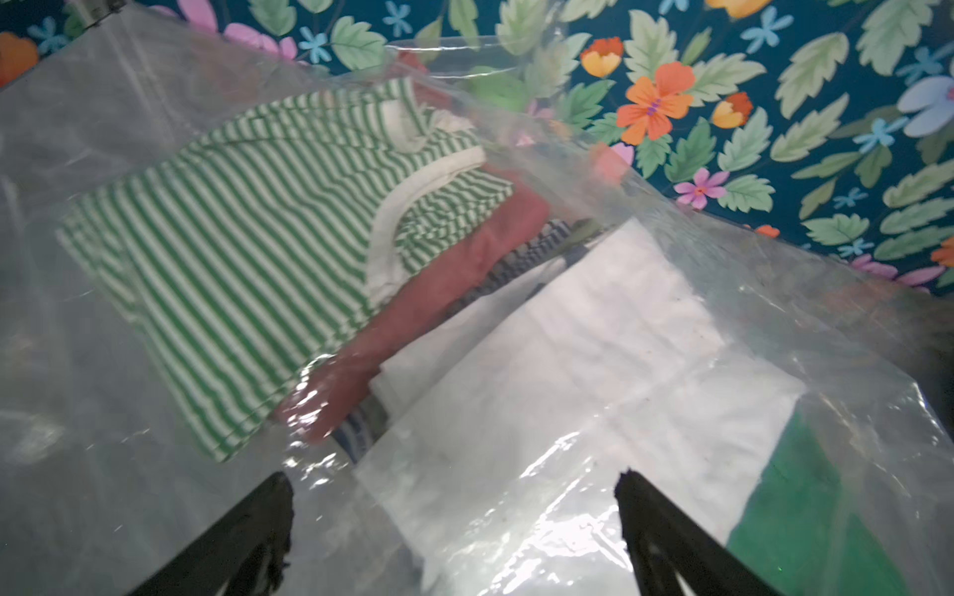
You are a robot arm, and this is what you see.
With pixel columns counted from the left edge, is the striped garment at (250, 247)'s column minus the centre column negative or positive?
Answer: Negative.
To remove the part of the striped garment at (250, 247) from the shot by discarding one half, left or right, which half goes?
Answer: Left.
